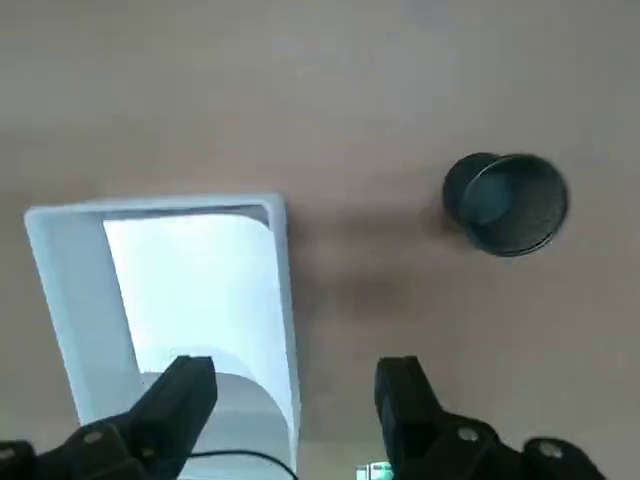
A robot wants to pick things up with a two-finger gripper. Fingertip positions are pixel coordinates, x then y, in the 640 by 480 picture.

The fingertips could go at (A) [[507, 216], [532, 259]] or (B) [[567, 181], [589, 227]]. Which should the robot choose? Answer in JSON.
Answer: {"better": "A", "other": "finger_hits_object"}

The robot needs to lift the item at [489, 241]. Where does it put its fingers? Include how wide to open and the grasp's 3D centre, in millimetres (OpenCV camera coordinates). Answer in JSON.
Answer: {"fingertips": [[441, 230], [481, 215]], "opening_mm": 39, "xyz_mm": [131, -20, 366]}

